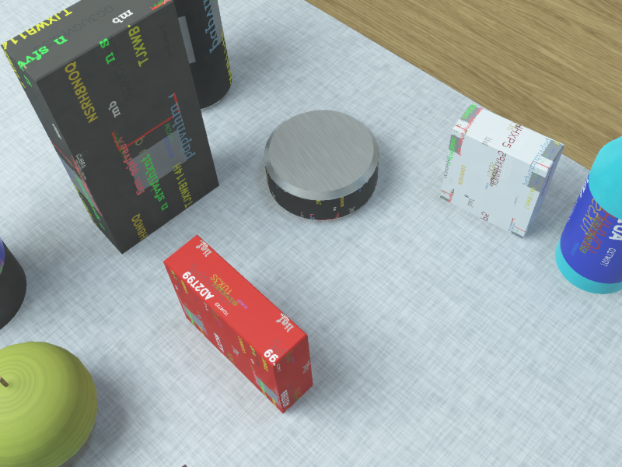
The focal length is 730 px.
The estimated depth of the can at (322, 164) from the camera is 0.53 m.
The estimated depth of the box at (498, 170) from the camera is 0.49 m.
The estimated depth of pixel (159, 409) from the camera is 0.47 m.
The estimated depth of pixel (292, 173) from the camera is 0.53 m.
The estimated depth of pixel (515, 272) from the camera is 0.51 m.
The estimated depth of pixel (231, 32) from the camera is 0.66 m.
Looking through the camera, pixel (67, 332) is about 0.50 m away.
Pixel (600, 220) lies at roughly 0.44 m from the camera.
